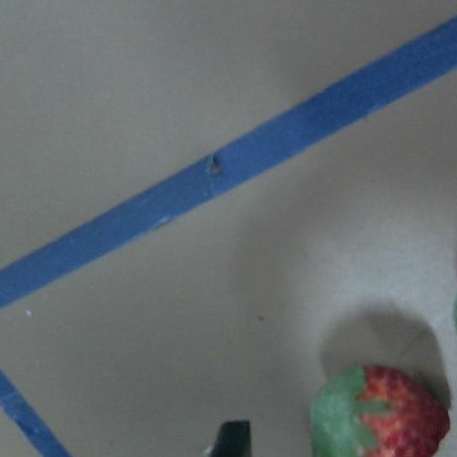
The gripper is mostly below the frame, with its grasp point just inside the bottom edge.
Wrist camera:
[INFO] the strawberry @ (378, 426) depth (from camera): 14.0 centimeters.
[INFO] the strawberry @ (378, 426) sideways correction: Right 0.3 centimeters.
